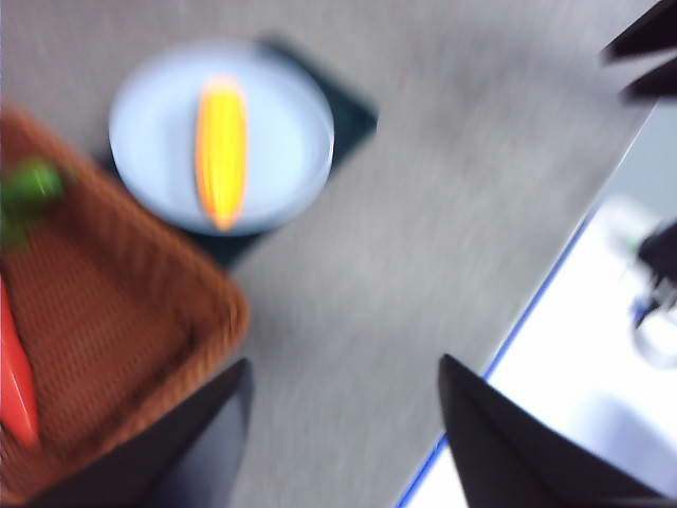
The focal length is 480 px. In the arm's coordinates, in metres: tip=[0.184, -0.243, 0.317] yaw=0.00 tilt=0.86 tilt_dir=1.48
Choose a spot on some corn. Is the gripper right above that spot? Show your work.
Corn: at (222, 122)
Spot straight below the gripper: (307, 469)
Error right in the image ≈ -0.095 m
Error up in the image ≈ 0.302 m
Image right, in the arm's axes = (cos(yaw), sin(yaw)) = (cos(0.00), sin(0.00)) = (1.000, 0.000)
Image up, in the arm's axes = (-sin(yaw), cos(yaw)) = (0.000, 1.000)
Move = error right × image right + error up × image up = -0.095 × (1.000, 0.000) + 0.302 × (0.000, 1.000) = (-0.095, 0.302) m
New position = tip + move = (0.184, -0.243) + (-0.095, 0.302) = (0.089, 0.059) m
Distance to move = √((-0.095)² + 0.302²) = 0.317 m
Lined up (within 0.02 m)? 0.317 ≥ 0.02, so no
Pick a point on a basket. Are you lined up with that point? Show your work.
Basket: at (128, 318)
Spot straight below the gripper: (307, 469)
Error right in the image ≈ -0.150 m
Error up in the image ≈ 0.109 m
Image right, in the arm's axes = (cos(yaw), sin(yaw)) = (cos(0.00), sin(0.00)) = (1.000, 0.000)
Image up, in the arm's axes = (-sin(yaw), cos(yaw)) = (0.000, 1.000)
Move = error right × image right + error up × image up = -0.150 × (1.000, 0.000) + 0.109 × (0.000, 1.000) = (-0.150, 0.109) m
New position = tip + move = (0.184, -0.243) + (-0.150, 0.109) = (0.034, -0.134) m
Distance to move = √((-0.150)² + 0.109²) = 0.185 m
Lined up (within 0.02 m)? 0.185 ≥ 0.02, so no
